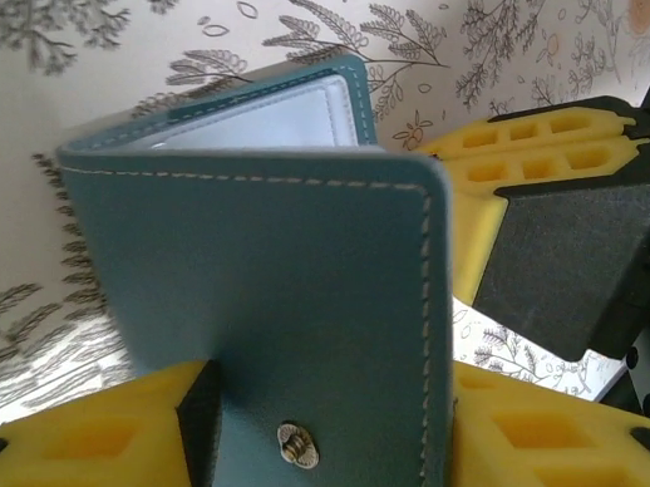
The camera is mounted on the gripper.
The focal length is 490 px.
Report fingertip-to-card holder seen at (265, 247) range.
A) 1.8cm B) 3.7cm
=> B) 3.7cm
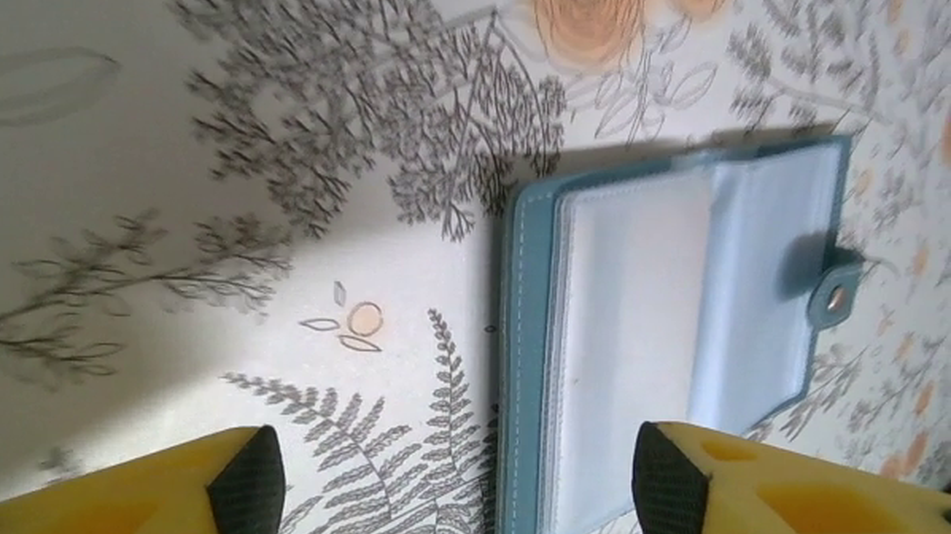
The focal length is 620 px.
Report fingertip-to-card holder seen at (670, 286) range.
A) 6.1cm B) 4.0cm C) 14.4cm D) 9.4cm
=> D) 9.4cm
